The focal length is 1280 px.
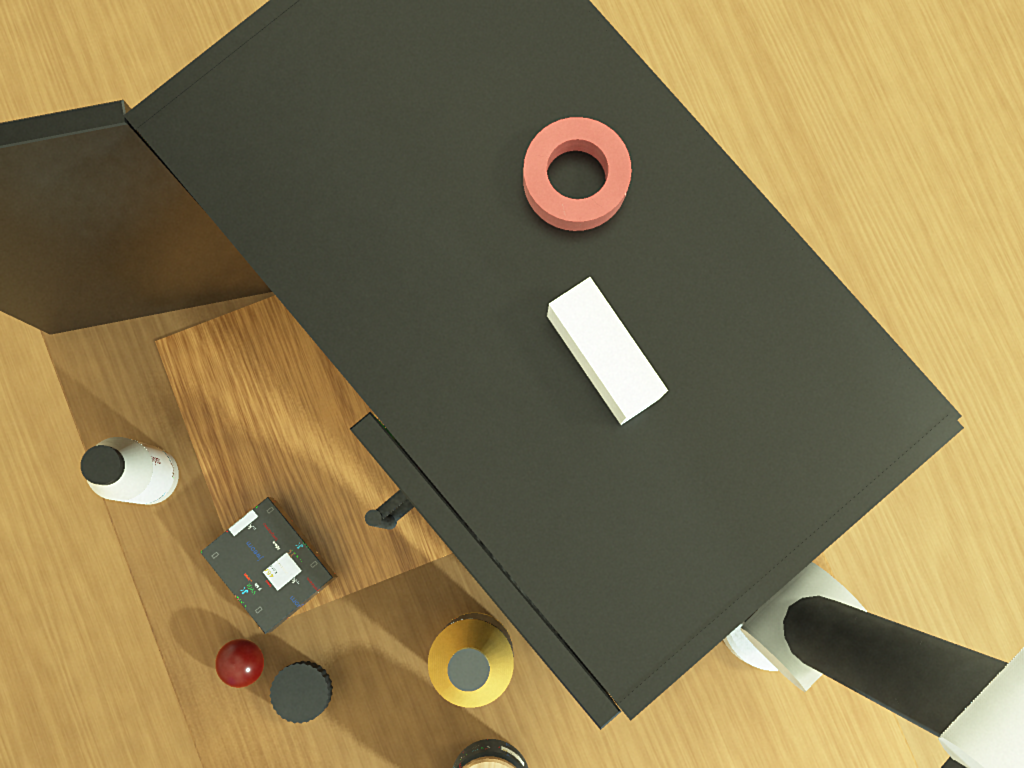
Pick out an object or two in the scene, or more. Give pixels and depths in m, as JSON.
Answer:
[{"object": "cap", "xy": [301, 692], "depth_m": 1.054}, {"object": "box", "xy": [268, 564], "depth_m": 1.062}]

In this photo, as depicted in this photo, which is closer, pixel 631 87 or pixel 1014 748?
pixel 1014 748

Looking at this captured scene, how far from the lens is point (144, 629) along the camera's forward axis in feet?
5.904

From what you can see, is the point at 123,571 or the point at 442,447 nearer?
the point at 442,447

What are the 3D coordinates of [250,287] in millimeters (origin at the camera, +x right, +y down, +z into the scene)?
(-222, -82, 1091)

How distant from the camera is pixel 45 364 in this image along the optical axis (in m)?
1.848

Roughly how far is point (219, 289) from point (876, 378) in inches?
23.70

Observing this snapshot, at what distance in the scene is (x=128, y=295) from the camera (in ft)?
3.402

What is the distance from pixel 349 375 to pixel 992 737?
352mm

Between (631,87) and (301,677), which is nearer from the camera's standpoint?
(631,87)

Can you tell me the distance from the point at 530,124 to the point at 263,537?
512 millimetres

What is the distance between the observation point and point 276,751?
42.29 inches

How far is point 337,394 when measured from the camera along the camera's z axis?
1112mm

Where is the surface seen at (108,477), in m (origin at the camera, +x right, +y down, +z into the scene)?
(-0.304, 0.071, 0.969)

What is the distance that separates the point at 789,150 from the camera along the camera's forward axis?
1.893 m

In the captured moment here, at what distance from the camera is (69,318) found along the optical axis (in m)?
1.073

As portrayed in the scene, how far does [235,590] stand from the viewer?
105.9 centimetres

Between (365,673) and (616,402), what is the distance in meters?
0.538
